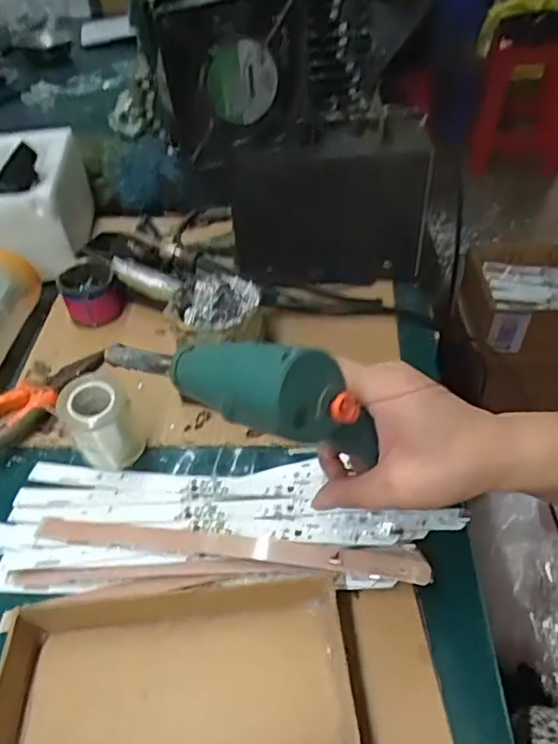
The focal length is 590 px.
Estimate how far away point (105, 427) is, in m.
0.44
